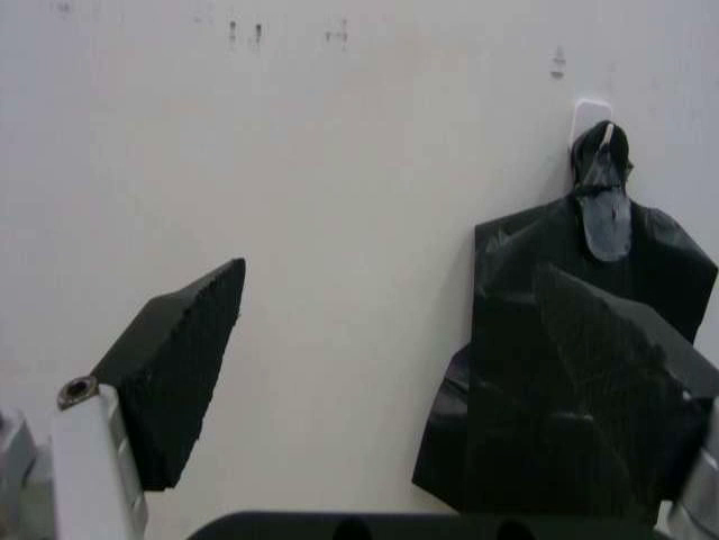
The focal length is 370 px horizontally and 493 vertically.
Seen from the camera, the bag at x=506, y=259 lies at a depth of 43 centimetres.
Measured from the camera, pixel x=258, y=188 is 44 centimetres away.
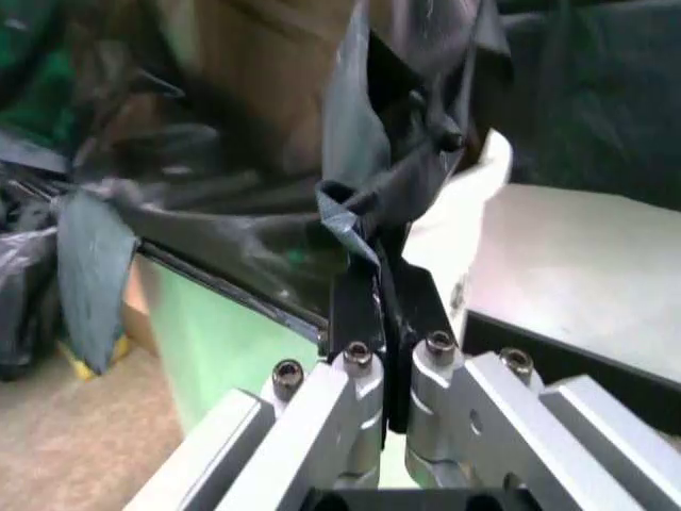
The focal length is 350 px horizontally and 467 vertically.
Seen from the camera, pixel x=538, y=169 lies at a depth of 33 centimetres.
Measured from the camera, pixel x=600, y=108 is 30 centimetres away.
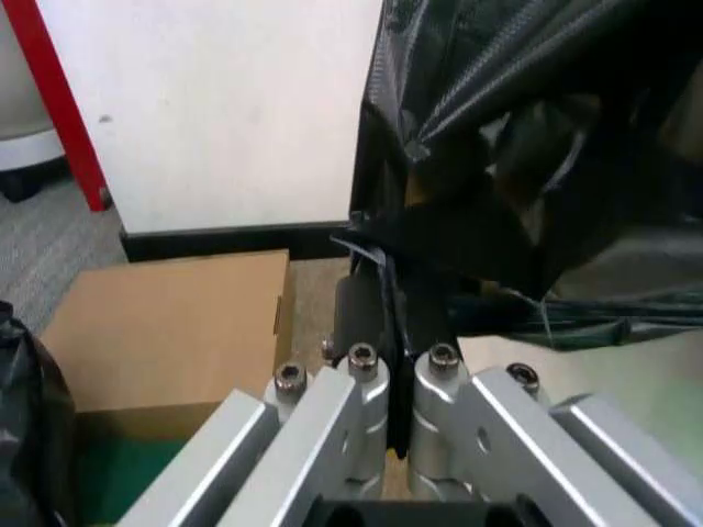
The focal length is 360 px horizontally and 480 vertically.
Seen from the camera, pixel x=218, y=59 lies at a depth of 42 centimetres.
Measured from the camera, pixel x=164, y=66 is 42 centimetres away.
